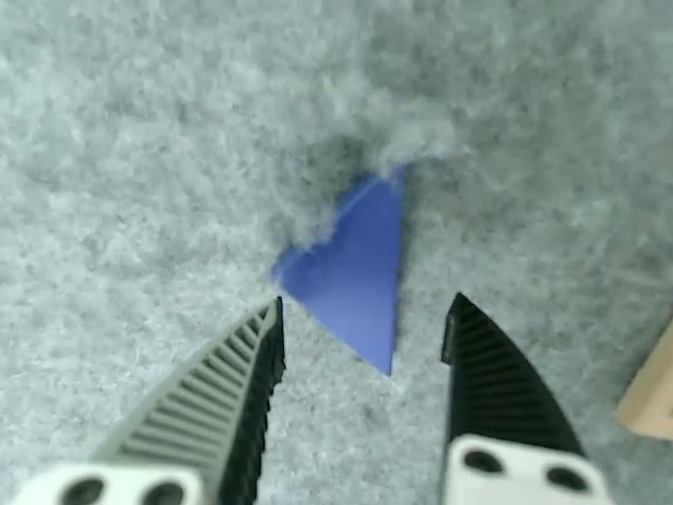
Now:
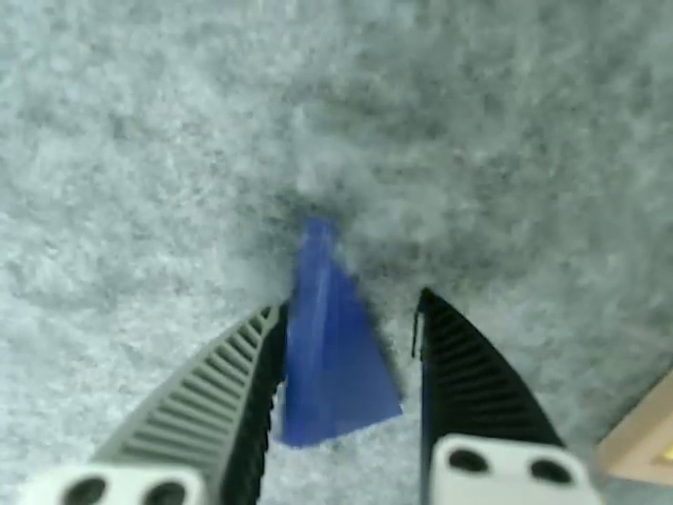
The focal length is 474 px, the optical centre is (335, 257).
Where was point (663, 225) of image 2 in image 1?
[637, 172]
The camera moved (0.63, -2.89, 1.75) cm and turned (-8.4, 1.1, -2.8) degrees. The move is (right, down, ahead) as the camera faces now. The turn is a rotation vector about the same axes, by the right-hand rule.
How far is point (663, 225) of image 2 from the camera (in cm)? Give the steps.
Match in image 1: (637, 172)
Lens distortion: small
Corrected for the turn = (637, 172) rotated by (8.4, -1.1, 2.8) degrees = (640, 115)
Parallax in y = 115 - 225 = -110 px
Pixels from centre = 115 - 257 = -142 px
Depth = (focal length * move down - pixels from centre * move ahead) / parallax = (474 * (-2.89) - (-142) * 1.75) / (-110) = (-1369.86 - (-248.5)) / (-110) = -1121.36 / (-110) = 10.2 cm
